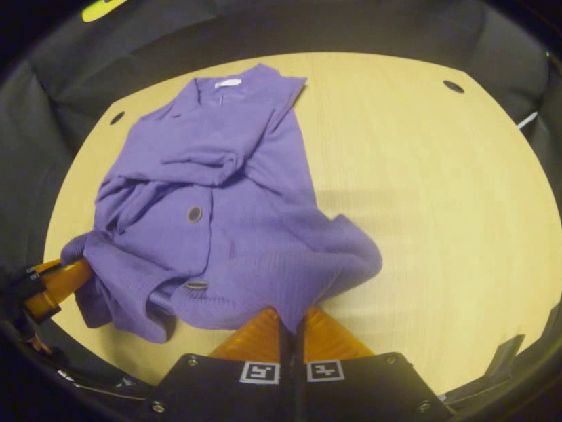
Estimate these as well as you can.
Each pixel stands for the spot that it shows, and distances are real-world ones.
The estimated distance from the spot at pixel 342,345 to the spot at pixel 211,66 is 0.69 metres.
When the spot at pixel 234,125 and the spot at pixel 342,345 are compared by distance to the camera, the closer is the spot at pixel 342,345.
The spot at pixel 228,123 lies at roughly 0.27 metres from the camera.
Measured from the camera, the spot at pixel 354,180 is 0.23 metres away.
